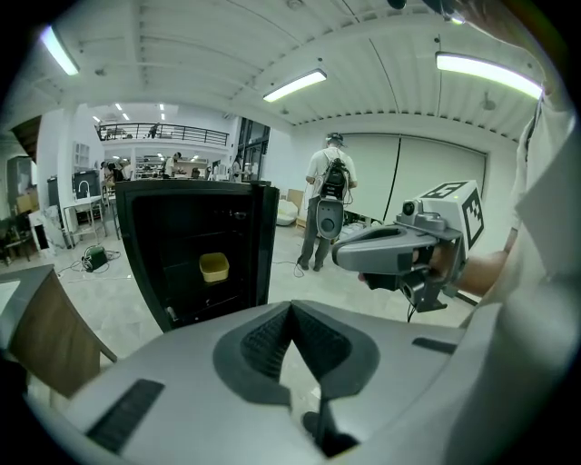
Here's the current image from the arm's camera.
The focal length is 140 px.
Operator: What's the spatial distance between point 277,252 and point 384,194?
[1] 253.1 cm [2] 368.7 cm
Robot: 1
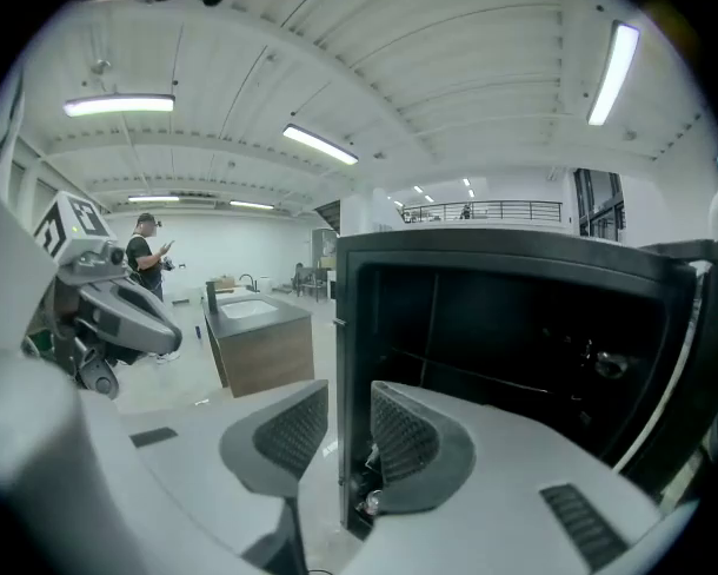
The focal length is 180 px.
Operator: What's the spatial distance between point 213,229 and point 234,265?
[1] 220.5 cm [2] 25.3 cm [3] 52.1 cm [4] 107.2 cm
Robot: 4
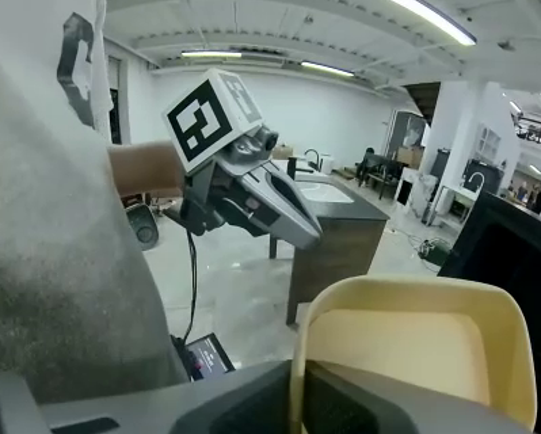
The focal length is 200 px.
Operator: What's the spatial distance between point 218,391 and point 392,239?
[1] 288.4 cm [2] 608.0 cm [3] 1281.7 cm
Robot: 1
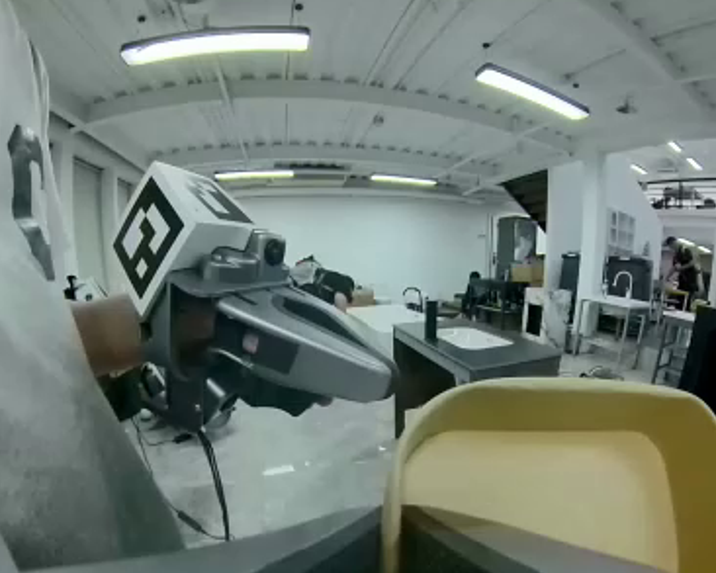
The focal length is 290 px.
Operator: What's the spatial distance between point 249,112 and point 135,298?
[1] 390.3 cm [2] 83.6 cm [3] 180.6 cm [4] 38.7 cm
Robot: 1
